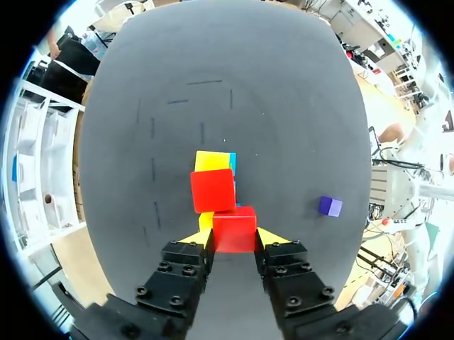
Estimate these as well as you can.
### Shifting my gaze from the small purple cube at column 330, row 207 to the yellow cube at column 208, row 161 in this shot, do my eyes move left or right?
A) left B) right
A

### If you widened the canvas to add room next to the yellow cube at column 208, row 161 on the side away from the small purple cube at column 330, row 207, which edge would you extend, right or left?
A) right B) left
B

### Dragging both straight at the camera, does the yellow cube at column 208, row 161 reach it after the small purple cube at column 330, row 207?
A) no B) yes
A

